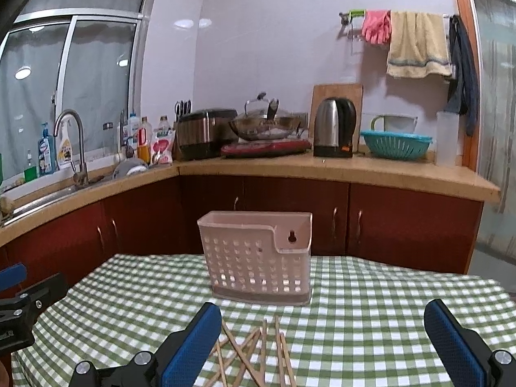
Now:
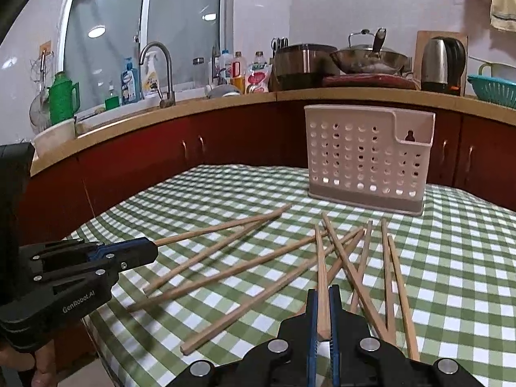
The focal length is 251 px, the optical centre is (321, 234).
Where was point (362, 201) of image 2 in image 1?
[257, 298]
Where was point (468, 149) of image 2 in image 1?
[357, 214]
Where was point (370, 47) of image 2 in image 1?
[264, 115]
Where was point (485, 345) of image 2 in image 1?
out of view
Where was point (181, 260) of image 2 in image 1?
hidden
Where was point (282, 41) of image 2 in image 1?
[185, 104]
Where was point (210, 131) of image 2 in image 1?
[120, 213]
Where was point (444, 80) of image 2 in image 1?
[336, 142]
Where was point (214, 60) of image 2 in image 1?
[122, 127]
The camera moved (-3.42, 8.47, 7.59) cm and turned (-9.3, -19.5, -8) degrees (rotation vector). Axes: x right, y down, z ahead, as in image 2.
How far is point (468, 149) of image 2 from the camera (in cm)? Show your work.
Same point in image 1: (357, 214)
Lens distortion: too large to triangulate
Estimated depth ≈ 53.1 cm
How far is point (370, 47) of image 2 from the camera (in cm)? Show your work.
Same point in image 1: (264, 115)
Lens distortion: too large to triangulate
Estimated depth ≈ 71.9 cm
